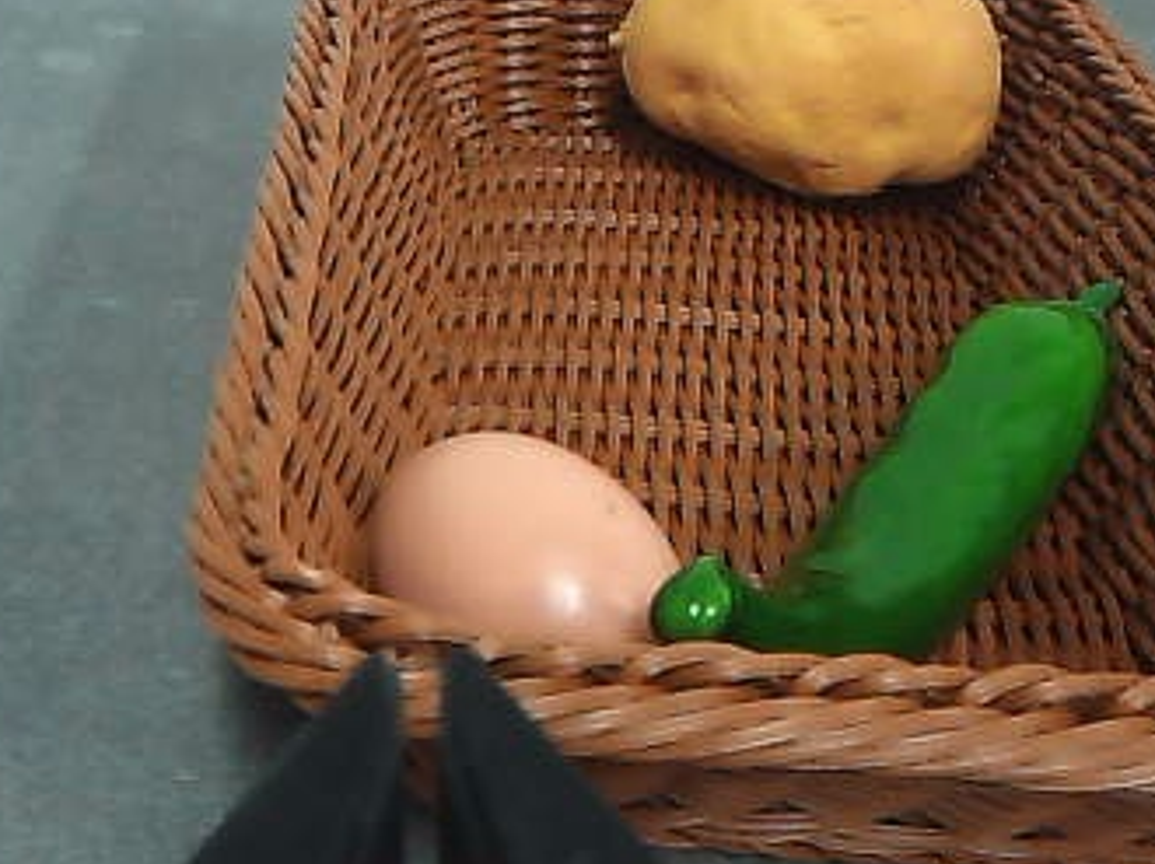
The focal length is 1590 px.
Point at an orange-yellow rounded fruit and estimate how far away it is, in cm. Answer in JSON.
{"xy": [806, 54], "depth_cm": 37.5}
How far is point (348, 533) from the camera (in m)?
0.262
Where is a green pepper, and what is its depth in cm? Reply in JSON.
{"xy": [925, 494], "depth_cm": 27.2}
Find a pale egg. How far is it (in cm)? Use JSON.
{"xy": [519, 540], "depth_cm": 24.4}
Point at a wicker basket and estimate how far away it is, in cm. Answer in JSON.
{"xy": [330, 176], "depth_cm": 30.7}
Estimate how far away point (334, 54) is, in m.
0.349
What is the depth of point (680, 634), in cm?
23.5
